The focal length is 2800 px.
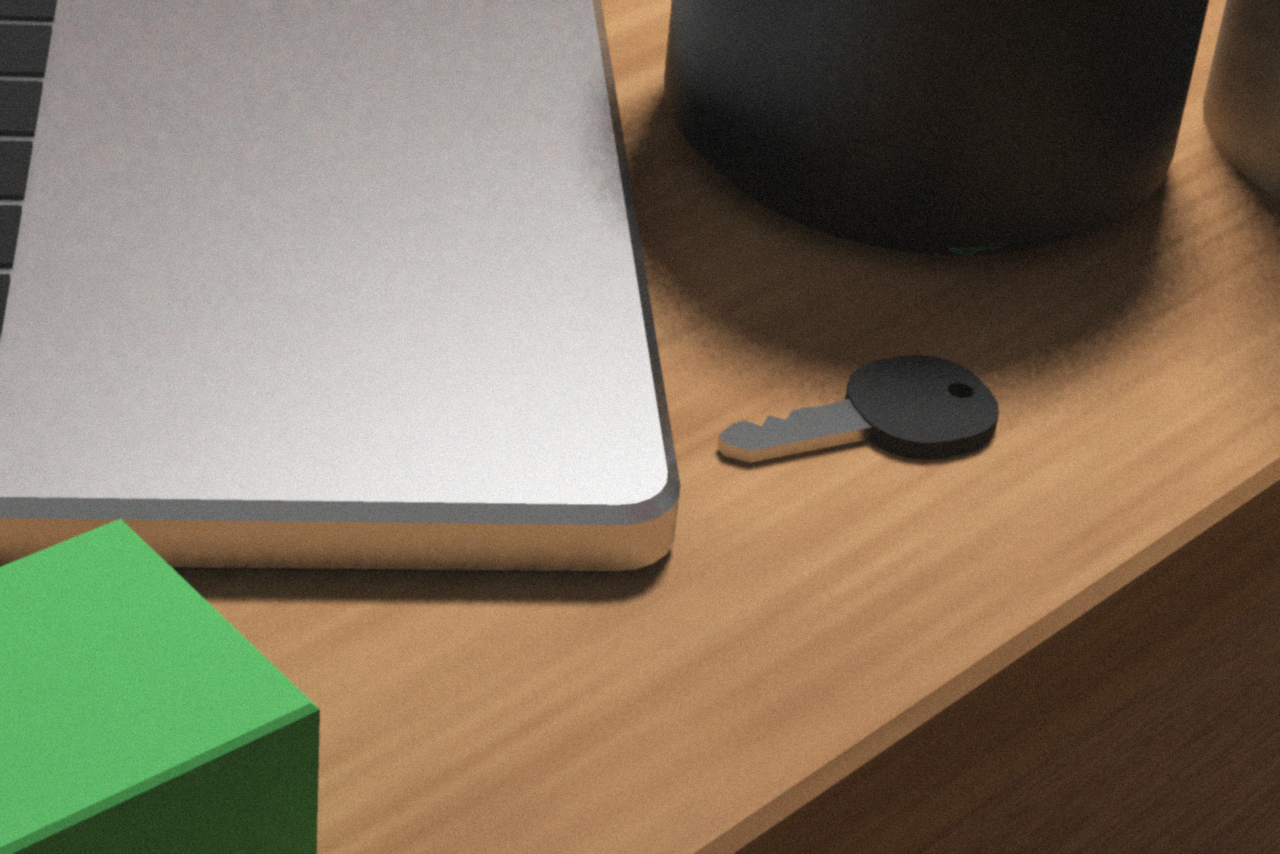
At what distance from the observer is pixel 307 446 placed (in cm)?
38.2

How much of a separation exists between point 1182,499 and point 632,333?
0.276ft

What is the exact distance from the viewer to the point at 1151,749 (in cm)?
145.6

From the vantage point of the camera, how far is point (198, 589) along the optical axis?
1.228 feet

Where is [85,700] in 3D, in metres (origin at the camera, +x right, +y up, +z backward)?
(-0.062, -0.031, -0.315)

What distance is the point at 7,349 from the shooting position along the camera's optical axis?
395 mm

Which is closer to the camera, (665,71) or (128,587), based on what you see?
(128,587)

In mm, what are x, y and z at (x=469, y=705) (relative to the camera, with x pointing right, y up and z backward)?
(-22, -36, -360)

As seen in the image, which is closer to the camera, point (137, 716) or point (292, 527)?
point (137, 716)

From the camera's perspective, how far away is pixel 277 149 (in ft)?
1.459

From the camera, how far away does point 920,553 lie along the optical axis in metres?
0.394

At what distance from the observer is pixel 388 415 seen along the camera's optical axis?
1.278 ft

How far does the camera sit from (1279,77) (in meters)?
0.474

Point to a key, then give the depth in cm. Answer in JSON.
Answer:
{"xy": [882, 414], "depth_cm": 41.5}

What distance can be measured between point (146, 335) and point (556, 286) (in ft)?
0.203

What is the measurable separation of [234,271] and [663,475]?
0.077m

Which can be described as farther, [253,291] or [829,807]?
[253,291]

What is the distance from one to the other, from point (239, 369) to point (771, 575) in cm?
8.1
